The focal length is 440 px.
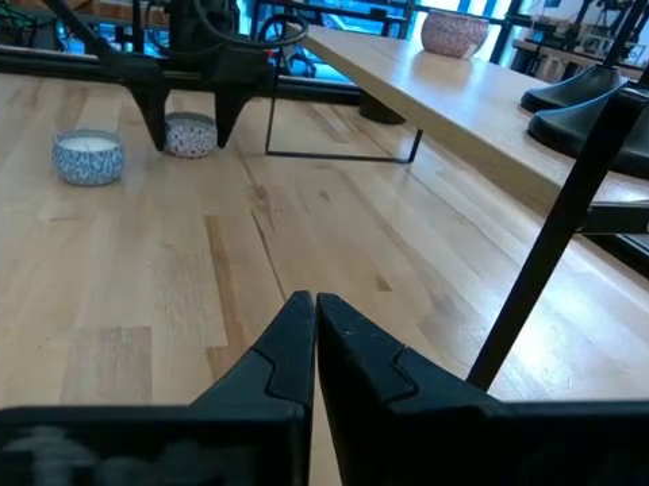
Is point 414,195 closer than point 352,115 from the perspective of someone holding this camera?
Yes

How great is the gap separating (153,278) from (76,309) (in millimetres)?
53

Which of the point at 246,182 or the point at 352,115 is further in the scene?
the point at 352,115

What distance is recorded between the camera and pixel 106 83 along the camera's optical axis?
64.7 cm

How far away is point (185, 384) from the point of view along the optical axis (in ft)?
0.736

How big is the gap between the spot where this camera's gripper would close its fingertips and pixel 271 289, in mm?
202

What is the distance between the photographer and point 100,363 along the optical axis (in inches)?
8.75

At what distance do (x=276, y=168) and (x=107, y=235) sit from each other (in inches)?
8.74

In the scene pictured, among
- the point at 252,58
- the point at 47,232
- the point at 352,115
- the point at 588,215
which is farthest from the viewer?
the point at 352,115

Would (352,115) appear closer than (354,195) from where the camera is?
No

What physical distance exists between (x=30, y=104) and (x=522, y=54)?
4106 millimetres

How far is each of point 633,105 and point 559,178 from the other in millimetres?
35

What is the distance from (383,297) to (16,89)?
563 mm

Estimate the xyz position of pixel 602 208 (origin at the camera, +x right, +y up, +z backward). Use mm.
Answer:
(89, 11, -150)

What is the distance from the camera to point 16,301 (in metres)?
0.244

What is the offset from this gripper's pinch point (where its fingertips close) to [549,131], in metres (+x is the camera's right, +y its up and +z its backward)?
(0.098, 0.067, -0.092)

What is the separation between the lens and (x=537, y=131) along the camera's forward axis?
0.208m

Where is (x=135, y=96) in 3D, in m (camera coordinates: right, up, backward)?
(-0.192, 0.149, -0.431)

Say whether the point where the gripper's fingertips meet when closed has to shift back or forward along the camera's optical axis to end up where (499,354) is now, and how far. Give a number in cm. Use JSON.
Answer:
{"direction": "forward", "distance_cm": 6.8}

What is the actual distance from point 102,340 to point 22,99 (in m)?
0.454

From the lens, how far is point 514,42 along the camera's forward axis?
152.67 inches

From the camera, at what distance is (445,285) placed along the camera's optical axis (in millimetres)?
359

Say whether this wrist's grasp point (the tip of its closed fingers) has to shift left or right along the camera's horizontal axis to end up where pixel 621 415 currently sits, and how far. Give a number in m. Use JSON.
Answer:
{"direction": "right", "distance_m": 0.025}

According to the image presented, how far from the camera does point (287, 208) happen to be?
0.417 metres

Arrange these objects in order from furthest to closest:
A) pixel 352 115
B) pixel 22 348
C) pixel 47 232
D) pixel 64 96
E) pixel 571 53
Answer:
pixel 571 53 > pixel 352 115 > pixel 64 96 > pixel 47 232 > pixel 22 348

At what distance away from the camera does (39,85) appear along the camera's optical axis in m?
0.578

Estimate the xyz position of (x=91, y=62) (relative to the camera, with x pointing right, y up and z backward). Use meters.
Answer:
(-0.357, 0.277, -0.640)
